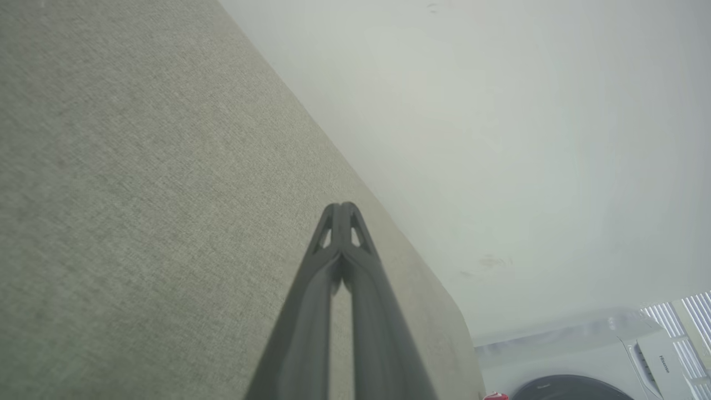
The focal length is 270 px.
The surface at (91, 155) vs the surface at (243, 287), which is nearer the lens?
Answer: the surface at (91, 155)
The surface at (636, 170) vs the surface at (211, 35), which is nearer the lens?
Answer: the surface at (211, 35)
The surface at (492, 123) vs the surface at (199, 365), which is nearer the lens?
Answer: the surface at (199, 365)
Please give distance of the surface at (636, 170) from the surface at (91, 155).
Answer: 96.4 centimeters
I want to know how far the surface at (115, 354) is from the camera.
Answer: 11.9 centimeters
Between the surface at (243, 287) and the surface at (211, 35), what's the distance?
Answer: 25.9 centimeters
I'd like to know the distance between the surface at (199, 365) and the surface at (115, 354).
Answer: 4.2 centimeters
